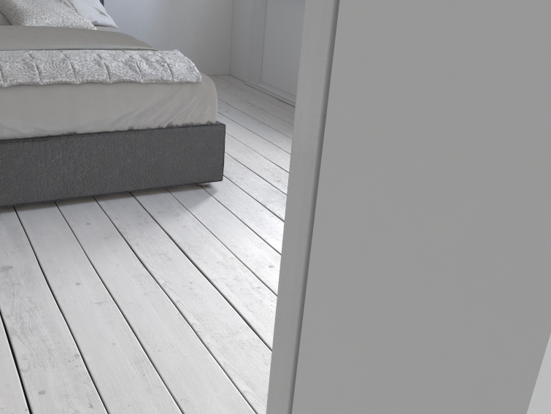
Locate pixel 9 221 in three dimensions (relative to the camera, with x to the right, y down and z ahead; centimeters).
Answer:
(-108, 6, 258)

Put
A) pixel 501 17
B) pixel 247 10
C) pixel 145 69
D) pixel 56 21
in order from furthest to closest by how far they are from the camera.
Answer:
pixel 247 10 > pixel 56 21 > pixel 145 69 > pixel 501 17

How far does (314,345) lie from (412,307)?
0.14 m

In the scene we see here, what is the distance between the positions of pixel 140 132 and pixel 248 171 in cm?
74

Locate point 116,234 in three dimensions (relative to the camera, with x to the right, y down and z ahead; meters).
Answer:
(-0.64, 0.11, 2.56)

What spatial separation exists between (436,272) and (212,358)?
1.51 m

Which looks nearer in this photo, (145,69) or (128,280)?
(128,280)

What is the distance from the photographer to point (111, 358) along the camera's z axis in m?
1.81

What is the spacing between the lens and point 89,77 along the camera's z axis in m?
2.64

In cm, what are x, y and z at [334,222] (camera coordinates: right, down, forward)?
(5, 1, 51)

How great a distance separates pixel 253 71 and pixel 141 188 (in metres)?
2.64

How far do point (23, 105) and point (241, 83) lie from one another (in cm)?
307

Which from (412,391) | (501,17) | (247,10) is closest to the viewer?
(501,17)

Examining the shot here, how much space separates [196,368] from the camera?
1.80m

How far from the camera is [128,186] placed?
2878mm

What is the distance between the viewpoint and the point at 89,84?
266 centimetres

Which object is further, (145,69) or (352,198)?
(145,69)

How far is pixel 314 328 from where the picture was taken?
22.0 inches

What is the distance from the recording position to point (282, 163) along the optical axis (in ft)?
11.7

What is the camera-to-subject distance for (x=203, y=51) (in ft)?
18.2

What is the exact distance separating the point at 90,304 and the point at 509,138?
1884 millimetres

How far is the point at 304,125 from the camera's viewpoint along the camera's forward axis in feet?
1.80

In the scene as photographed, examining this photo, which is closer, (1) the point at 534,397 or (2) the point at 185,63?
(1) the point at 534,397
